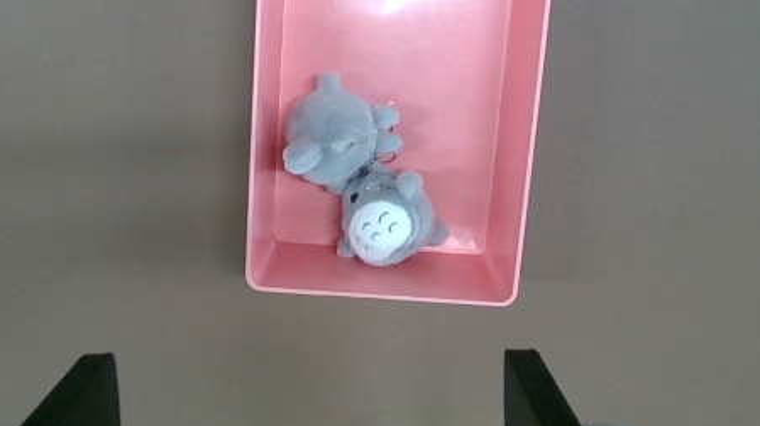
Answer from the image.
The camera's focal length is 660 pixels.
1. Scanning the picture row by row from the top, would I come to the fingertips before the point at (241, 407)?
Yes.
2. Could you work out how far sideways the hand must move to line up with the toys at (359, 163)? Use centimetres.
Approximately 2.0 centimetres right.
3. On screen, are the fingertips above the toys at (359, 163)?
No.
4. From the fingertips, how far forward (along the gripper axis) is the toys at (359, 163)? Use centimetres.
44.5 centimetres ahead.
